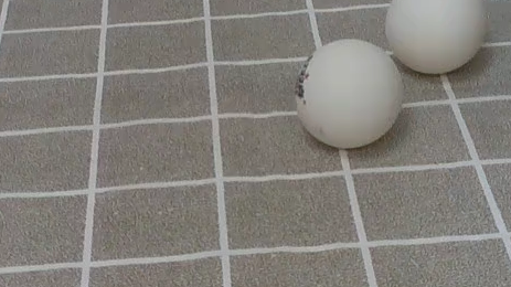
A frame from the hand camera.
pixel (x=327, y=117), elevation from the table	0.6 inches
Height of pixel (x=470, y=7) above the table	1.0 inches
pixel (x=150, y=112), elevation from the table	0.0 inches
